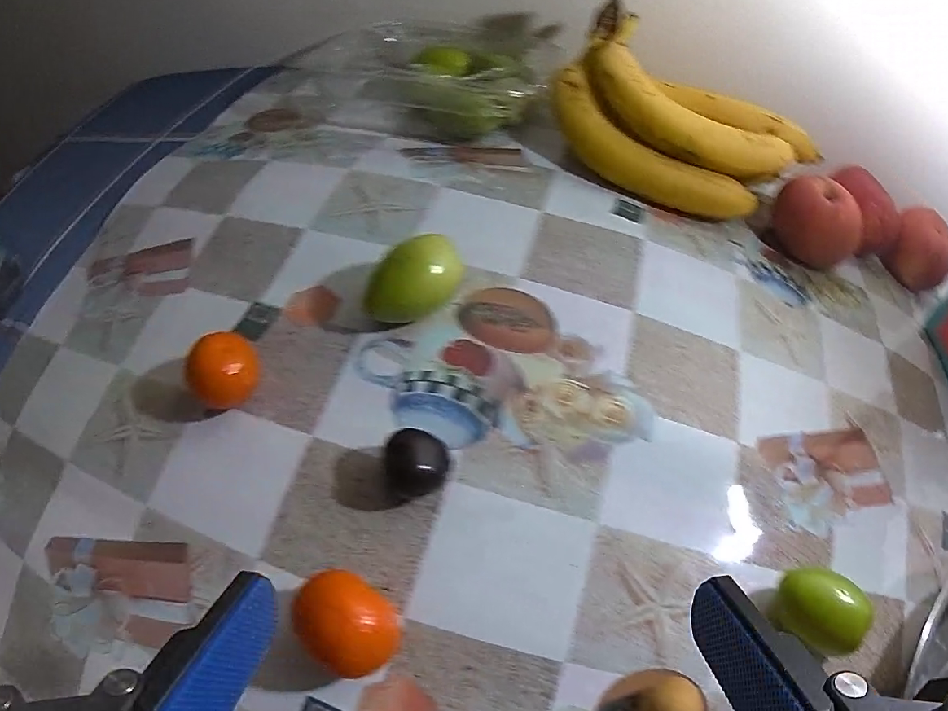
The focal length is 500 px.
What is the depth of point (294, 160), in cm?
31.4
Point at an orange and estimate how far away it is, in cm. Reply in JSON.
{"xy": [342, 618], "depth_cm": 15.3}
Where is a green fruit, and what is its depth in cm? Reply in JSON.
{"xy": [419, 273], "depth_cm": 22.8}
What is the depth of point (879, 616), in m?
0.194
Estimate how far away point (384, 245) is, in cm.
27.8
